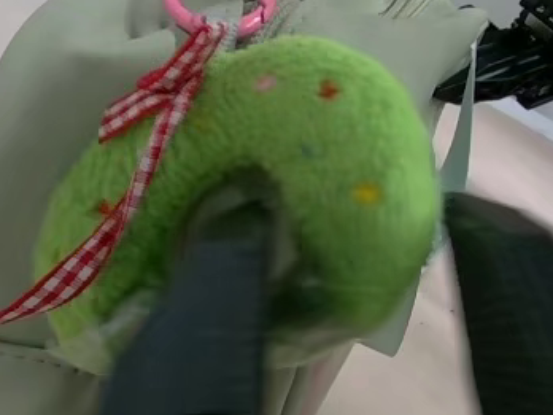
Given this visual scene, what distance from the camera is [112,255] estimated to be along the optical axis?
0.328ft

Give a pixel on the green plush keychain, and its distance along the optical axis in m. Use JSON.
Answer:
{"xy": [269, 177], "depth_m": 0.096}

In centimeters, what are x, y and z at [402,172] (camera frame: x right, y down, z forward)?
(1.9, -0.5, 9.1)

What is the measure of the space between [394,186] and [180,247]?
35 mm

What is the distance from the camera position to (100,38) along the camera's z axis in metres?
0.12

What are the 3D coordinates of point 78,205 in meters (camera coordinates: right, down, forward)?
(-0.033, 0.000, 0.105)

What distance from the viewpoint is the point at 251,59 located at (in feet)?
0.34

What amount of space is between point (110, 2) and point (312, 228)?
2.75 inches

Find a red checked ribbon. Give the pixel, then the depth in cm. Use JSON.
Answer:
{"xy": [166, 100], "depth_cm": 10.4}

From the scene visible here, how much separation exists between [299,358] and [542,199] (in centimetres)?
52.6

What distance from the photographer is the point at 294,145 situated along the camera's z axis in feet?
0.31

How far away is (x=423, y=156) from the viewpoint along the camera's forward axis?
93 millimetres

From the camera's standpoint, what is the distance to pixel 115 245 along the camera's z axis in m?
0.10

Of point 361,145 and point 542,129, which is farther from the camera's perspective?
point 542,129

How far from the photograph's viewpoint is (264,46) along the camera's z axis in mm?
106

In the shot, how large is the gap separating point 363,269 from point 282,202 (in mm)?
16

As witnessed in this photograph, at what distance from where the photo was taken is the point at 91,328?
0.346 feet

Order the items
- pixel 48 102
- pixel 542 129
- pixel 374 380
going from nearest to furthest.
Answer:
pixel 48 102, pixel 374 380, pixel 542 129

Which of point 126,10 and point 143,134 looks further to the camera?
point 126,10
